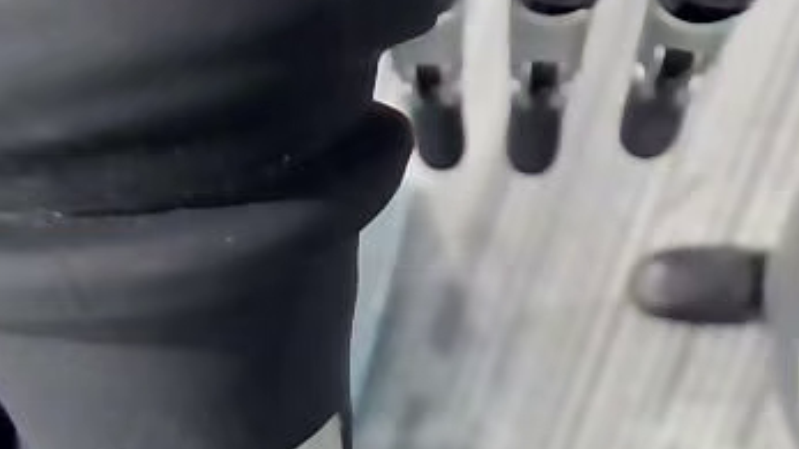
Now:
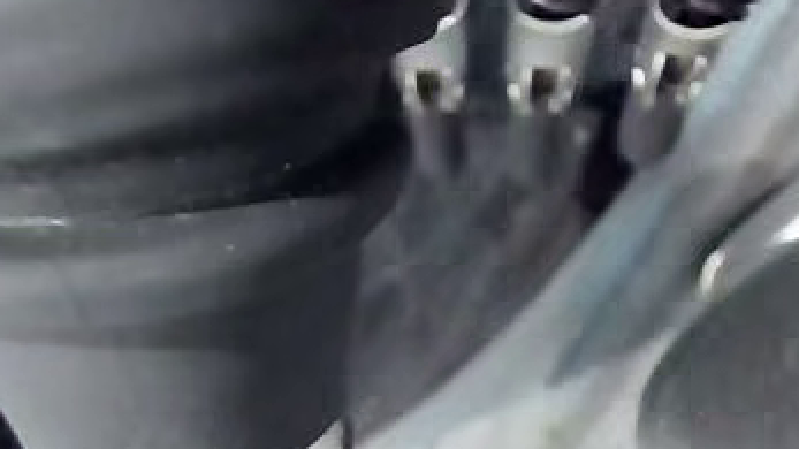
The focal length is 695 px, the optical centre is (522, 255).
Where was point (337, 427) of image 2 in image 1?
on the gripper
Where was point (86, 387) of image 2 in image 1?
on the gripper
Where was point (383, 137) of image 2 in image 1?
on the gripper
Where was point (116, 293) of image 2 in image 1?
on the gripper
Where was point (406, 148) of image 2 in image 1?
on the gripper
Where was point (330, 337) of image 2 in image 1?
on the gripper
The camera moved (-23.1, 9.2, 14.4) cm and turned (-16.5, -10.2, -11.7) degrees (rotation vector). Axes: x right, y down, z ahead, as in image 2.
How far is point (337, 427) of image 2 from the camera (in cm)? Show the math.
Match in image 1: it moves with the camera, so can't triangulate
Estimated depth ~ 6.9 cm
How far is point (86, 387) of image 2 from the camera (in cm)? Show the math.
Match in image 1: it moves with the camera, so can't triangulate
Estimated depth ~ 5.3 cm
